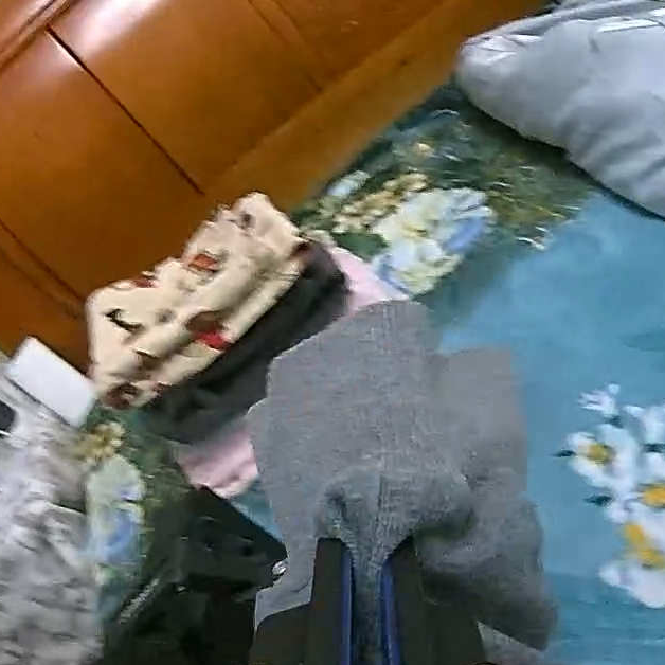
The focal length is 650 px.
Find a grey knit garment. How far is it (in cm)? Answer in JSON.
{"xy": [378, 437], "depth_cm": 14.8}
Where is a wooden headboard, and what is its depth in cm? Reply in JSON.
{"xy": [219, 36], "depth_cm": 90.4}
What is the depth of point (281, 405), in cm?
16.2
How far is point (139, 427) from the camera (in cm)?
87.6
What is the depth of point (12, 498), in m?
0.807
